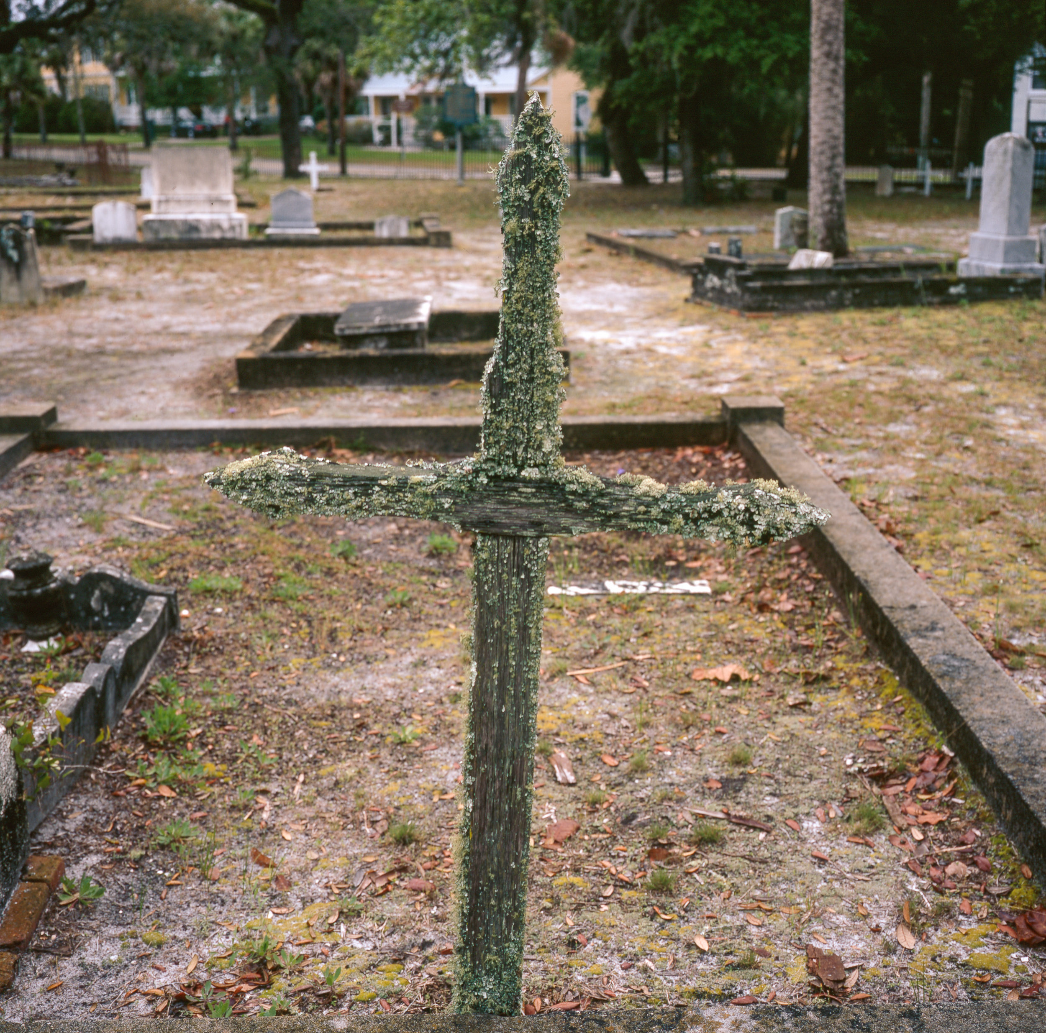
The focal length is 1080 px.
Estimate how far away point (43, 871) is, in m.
3.42
